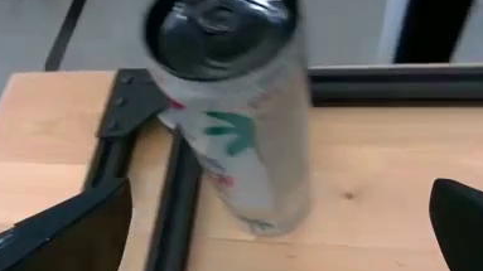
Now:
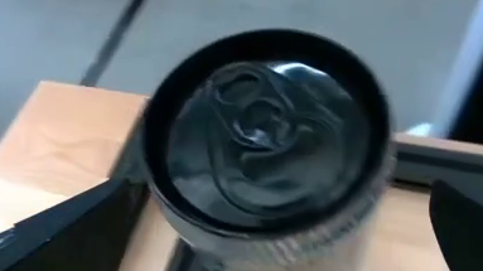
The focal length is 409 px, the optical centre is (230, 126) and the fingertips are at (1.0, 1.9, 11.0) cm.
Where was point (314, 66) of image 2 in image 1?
out of view
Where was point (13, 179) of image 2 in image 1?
[4, 160]
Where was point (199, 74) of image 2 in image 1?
out of view
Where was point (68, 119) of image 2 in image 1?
[45, 101]
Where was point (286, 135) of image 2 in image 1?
[238, 23]
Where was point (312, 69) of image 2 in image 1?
out of view
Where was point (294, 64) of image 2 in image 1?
out of view
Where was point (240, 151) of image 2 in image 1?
[208, 37]
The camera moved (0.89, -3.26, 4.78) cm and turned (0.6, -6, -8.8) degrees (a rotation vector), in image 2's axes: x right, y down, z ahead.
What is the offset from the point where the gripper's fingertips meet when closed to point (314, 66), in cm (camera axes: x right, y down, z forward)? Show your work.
Match in image 1: out of view, so can't triangulate
Depth ≈ 10.5 cm
Right of the camera = (x − centre x) × depth / focal length = (314 − 230) × 10.5 / 409 = 2.2 cm
Down from the camera = (y − centre y) × depth / focal length = (66 − 126) × 10.5 / 409 = -1.5 cm
From the fingertips = (right, down, depth) − fingertips = (2.2, -1.5, 10.5) − (1.0, 1.9, 11.0) = (1.2, -3.4, -0.5) cm
If I closed now, would that point be between the fingertips? no
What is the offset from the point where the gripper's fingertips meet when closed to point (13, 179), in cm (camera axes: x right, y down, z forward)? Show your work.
Match in image 1: (4, 160)
Lens distortion: small
Without the rotation = (4, 160) rotated by (-0.6, 6, 8.8) degrees = (54, 132)
Shift in y = 132 − 179 = -47 px
Pixels from centre = 132 − 126 = 6 px
Depth = (focal length × move down − pixels from centre × move ahead) / shift = (409 × (-3.26) − 6 × 4.78) / (-47) = (-1333.34 − 28.68) / (-47) = -1362.02 / (-47) = 29.0 cm
Right of the camera ≈ -15.6 cm
Down from the camera ≈ 3.8 cm
From the fingertips = (right, down, depth) − fingertips = (-15.6, 3.8, 29.0) − (1.0, 1.9, 11.0) = (-16.6, 1.9, 18.0) cm
If I closed now, would that point be between the fingertips? no
